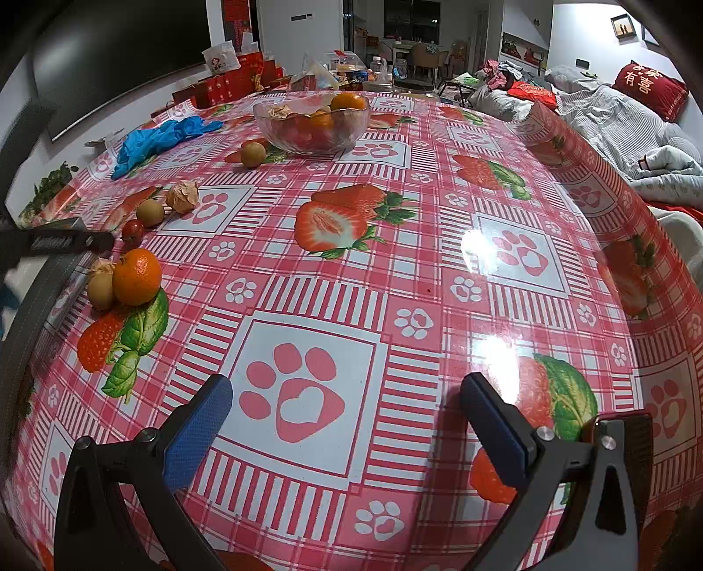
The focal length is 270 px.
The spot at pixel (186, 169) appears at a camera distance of 25.6 cm.
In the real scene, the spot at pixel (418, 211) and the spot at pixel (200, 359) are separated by 17.2 cm, point to point.
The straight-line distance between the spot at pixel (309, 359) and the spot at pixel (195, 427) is 6.1 cm.
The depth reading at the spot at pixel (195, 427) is 7.4 cm.
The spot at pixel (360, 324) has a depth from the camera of 13.3 cm.
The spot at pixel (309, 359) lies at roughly 12.2 cm from the camera.
